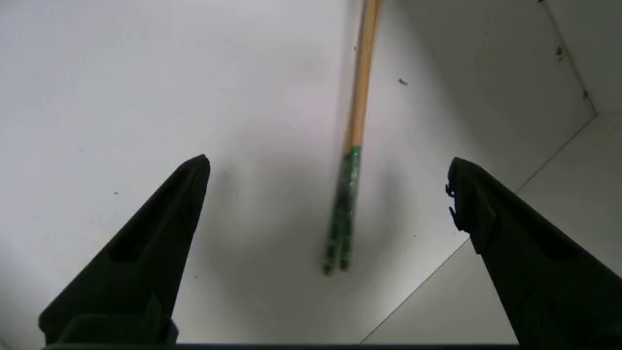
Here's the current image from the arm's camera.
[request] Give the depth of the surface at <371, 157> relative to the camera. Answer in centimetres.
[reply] 20.2 cm
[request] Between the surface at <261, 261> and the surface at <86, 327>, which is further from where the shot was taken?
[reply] The surface at <261, 261>
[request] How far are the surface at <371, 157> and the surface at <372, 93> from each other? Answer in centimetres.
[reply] 4.1 cm
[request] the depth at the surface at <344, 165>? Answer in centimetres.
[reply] 19.8 cm
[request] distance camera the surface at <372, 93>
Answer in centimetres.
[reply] 20.1 cm
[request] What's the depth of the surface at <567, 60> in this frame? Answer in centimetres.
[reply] 23.4 cm
